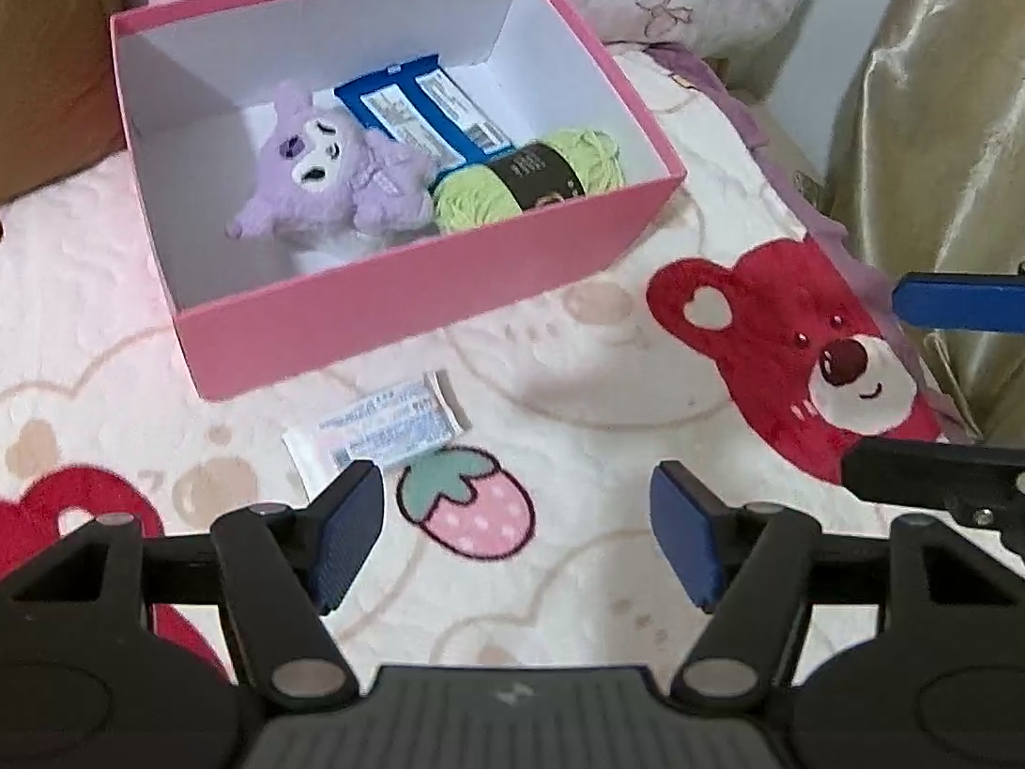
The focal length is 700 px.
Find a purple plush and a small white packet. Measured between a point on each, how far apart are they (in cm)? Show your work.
Purple plush: pixel (325, 173), depth ≈ 36.3 cm
Small white packet: pixel (378, 433), depth ≈ 36.0 cm
Gap across the image ≈ 14.1 cm
Depth gap = 36.3 − 36.0 = 0.3 cm
Straight-line distance = √(gap across the image² + depth gap²) = √(14.1² + 0.3²) = 14.1 cm
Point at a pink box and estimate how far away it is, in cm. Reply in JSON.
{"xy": [409, 307], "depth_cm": 36.9}
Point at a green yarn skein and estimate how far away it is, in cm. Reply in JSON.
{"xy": [531, 173], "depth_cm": 40.1}
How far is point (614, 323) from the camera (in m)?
0.45
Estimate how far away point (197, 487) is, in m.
0.34
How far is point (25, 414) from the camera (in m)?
0.32
